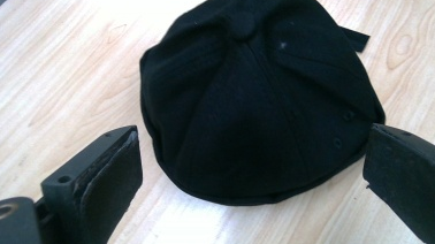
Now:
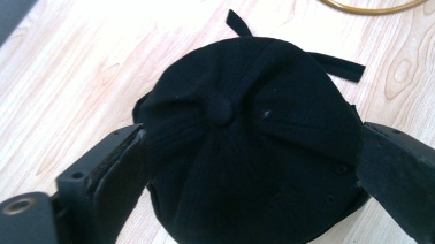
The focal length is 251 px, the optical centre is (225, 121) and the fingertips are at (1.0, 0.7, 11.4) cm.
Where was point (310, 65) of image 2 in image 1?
[323, 10]
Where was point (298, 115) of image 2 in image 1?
[313, 51]
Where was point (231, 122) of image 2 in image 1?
[253, 37]
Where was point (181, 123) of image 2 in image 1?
[197, 51]
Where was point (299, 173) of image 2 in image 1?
[310, 109]
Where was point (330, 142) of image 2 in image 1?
[341, 81]
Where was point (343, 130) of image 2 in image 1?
[353, 73]
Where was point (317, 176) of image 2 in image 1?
[326, 115]
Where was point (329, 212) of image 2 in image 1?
[337, 154]
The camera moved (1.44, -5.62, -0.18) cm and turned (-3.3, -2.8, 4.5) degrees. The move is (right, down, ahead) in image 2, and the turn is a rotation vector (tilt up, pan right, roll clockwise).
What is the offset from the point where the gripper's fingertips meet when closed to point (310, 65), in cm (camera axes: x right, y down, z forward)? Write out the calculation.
In image 1: (323, 10)
Lens distortion: small
Without the rotation = (323, 10) rotated by (3.3, 2.8, -4.5) degrees = (330, -19)
Parallax in y = -19 - 65 = -84 px
Pixels from centre = -19 - 121 = -140 px
Depth = (focal length · move down - pixels from centre · move ahead) / parallax = (251 · (-5.62) - (-140) · (-0.18)) / (-84) = (-1410.62 - 25.2) / (-84) = -1435.82 / (-84) = 17.1 cm
Right of the camera = (x - centre x) · depth / focal length = (310 - 225) · 17.1 / 251 = 5.8 cm
Down from the camera = (y - centre y) · depth / focal length = (65 - 121) · 17.1 / 251 = -3.8 cm
Offset = (right, down, depth) - fingertips = (5.8, -3.8, 17.1) - (1.0, 0.7, 11.4) = (4.8, -4.5, 5.7) cm
If I closed now, would that point be between the fingertips? no
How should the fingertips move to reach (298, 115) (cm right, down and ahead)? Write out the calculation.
In image 1: (313, 51)
Lens distortion: small
Without the rotation = (313, 51) rotated by (3.3, 2.8, -4.5) degrees = (322, 26)
Parallax in y = 26 - 115 = -89 px
Pixels from centre = 26 - 121 = -95 px
Depth = (focal length · move down - pixels from centre · move ahead) / parallax = (251 · (-5.62) - (-95) · (-0.18)) / (-89) = (-1410.62 - 17.1) / (-89) = -1427.72 / (-89) = 16.0 cm
Right of the camera = (x - centre x) · depth / focal length = (298 - 225) · 16.0 / 251 = 4.7 cm
Down from the camera = (y - centre y) · depth / focal length = (115 - 121) · 16.0 / 251 = -0.4 cm
Offset = (right, down, depth) - fingertips = (4.7, -0.4, 16.0) - (1.0, 0.7, 11.4) = (3.7, -1.1, 4.6) cm
If I closed now, would that point be between the fingertips? no
